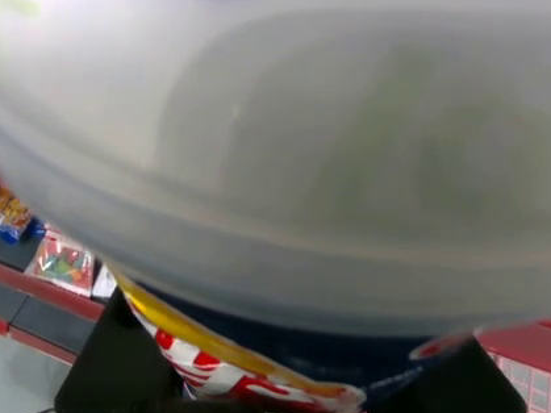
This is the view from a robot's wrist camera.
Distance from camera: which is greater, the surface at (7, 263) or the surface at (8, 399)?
Probably the surface at (8, 399).
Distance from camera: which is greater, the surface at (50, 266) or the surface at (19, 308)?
Probably the surface at (19, 308).
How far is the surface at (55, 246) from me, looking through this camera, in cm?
Close to 69.6 centimetres.
